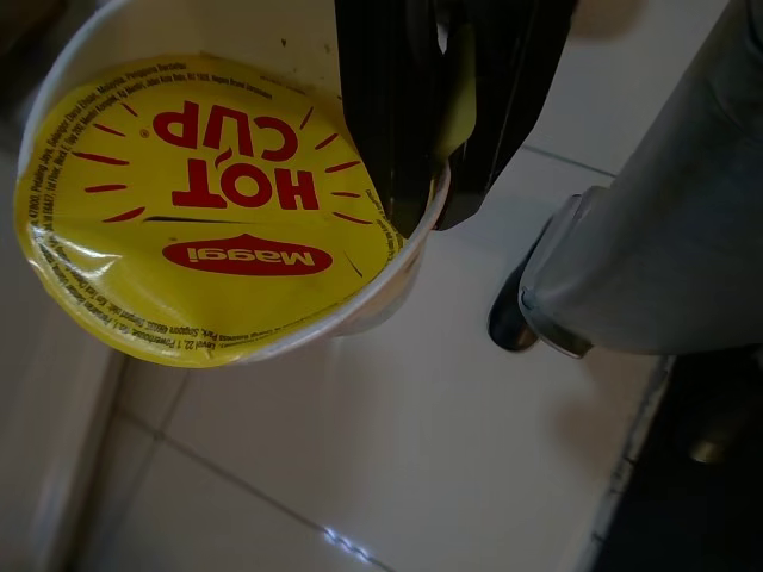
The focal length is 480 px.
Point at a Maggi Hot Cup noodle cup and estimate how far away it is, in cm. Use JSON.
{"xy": [199, 217], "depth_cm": 10.9}
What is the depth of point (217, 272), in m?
0.102
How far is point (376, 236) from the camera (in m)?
0.119
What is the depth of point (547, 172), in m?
0.635
